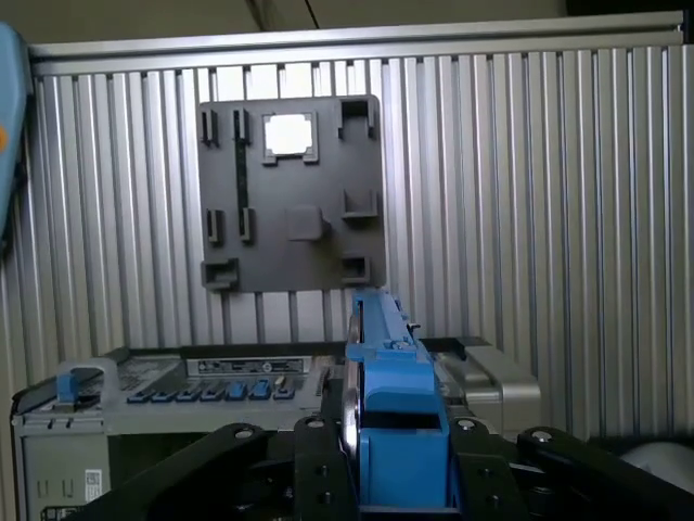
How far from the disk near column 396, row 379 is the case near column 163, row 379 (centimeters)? 37.8
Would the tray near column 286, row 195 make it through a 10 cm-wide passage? nope
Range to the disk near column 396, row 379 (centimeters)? 10.4
